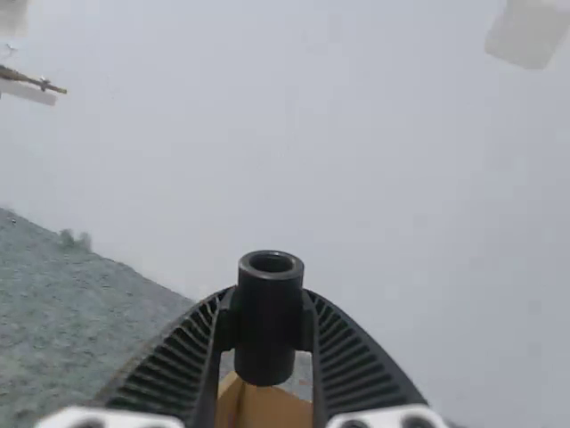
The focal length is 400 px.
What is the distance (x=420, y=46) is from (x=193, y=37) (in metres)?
0.240

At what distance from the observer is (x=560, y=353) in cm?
41.0

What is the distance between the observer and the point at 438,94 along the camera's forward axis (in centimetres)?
40.2

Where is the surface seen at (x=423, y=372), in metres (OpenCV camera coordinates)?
(0.157, 0.178, 0.447)

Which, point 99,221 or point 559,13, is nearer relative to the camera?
point 559,13

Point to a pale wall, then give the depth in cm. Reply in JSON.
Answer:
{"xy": [374, 134], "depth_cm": 42.1}

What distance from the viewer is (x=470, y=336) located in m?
0.428

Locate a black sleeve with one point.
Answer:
[269,316]

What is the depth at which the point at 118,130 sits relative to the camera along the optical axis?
48.1cm

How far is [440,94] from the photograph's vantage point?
402 millimetres

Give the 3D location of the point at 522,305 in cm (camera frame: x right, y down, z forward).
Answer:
(24.9, 9.8, 41.7)

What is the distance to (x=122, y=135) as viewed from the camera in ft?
1.579

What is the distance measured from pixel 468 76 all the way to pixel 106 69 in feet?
1.294

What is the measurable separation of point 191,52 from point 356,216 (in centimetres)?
25.6

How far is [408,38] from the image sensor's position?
1.314 feet

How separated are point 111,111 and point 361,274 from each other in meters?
0.346

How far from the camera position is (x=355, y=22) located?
40.8 centimetres
